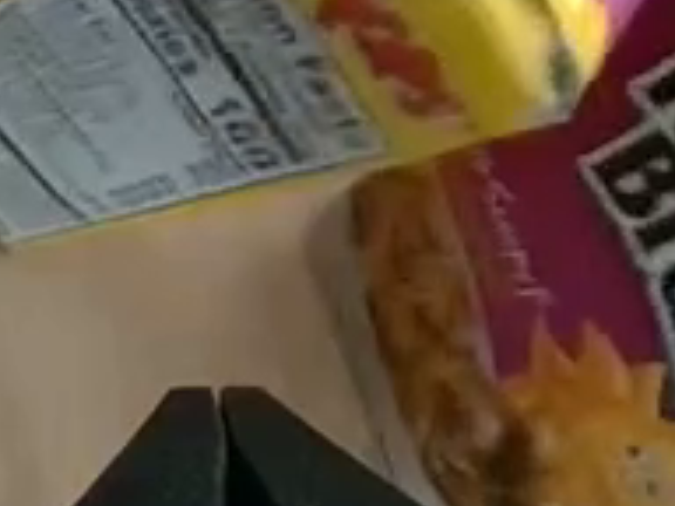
In this image, the depth of the surface at (381,107) is roughly 0.119 metres.
The z-distance from the camera to the surface at (581,370) is 0.165 metres.
The picture puts the surface at (202,36) at a depth of 0.126 metres.
Of the surface at (557,89) and the surface at (50,377), the one with the larger depth is the surface at (50,377).
In this photo, of the surface at (135,261) and the surface at (669,86), the more distant one is the surface at (135,261).
As the crow flies, the surface at (581,370) to the surface at (381,107) is 0.062 metres.
